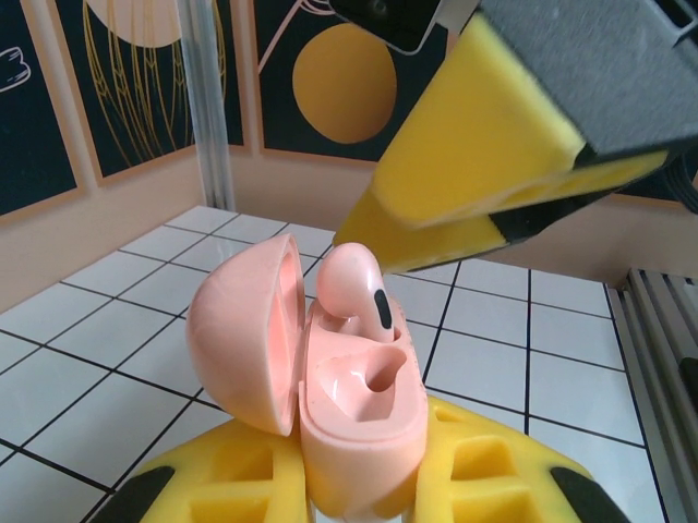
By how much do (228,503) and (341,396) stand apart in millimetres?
24

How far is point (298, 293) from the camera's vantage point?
0.090 metres

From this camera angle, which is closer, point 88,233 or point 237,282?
point 237,282

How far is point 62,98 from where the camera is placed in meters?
0.539

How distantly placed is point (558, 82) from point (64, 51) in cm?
64.0

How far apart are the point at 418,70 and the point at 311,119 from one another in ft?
0.639

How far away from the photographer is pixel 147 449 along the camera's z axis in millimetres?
361

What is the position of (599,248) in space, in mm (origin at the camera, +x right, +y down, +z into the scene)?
(386, -23, 655)

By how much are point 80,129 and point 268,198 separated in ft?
1.104

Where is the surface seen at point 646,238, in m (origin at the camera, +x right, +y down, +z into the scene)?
(0.438, -0.038, 0.626)

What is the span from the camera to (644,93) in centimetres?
8.2

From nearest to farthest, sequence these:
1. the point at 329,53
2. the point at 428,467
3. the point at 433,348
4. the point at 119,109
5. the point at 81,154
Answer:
the point at 428,467 → the point at 433,348 → the point at 81,154 → the point at 119,109 → the point at 329,53

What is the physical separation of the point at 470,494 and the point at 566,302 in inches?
22.61

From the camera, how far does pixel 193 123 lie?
0.772 metres

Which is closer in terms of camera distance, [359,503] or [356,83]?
[359,503]

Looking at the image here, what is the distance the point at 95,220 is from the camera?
618 millimetres

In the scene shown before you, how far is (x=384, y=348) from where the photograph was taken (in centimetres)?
8.1

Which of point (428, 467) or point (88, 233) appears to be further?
point (88, 233)

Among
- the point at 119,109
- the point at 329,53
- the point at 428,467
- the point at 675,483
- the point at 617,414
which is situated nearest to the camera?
the point at 428,467

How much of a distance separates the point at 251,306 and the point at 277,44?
72.6 cm

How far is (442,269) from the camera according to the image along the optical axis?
633 millimetres

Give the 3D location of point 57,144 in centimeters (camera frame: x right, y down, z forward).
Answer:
(-36.9, -15.2, 54.4)

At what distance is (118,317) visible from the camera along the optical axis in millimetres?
516
